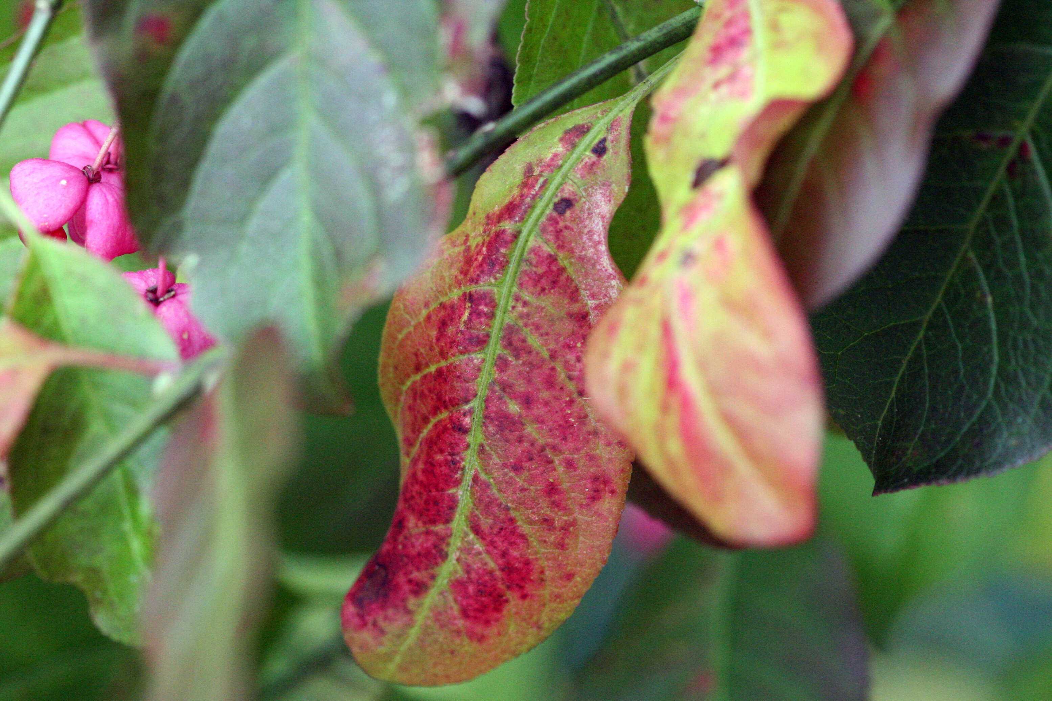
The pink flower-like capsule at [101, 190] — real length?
~16mm
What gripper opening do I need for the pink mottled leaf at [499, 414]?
~27mm
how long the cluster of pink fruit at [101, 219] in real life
~28mm
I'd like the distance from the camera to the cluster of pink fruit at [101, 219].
~147mm
